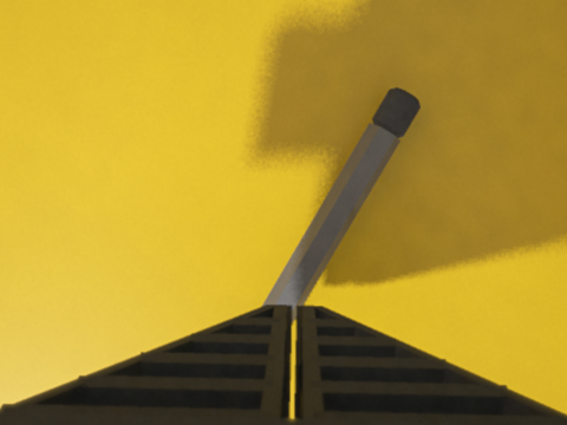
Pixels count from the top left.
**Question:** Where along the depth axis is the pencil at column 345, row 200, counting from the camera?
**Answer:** Close to 123 millimetres.

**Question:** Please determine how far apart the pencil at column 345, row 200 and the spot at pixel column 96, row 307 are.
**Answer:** The distance is about 58 millimetres.

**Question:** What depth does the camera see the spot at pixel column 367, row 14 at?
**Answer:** Roughly 126 millimetres from the viewpoint.

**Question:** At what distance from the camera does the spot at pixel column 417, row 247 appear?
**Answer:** It's roughly 131 millimetres from the lens.

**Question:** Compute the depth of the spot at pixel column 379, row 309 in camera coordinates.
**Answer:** About 133 millimetres.

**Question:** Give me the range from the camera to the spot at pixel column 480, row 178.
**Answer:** Approximately 130 millimetres.

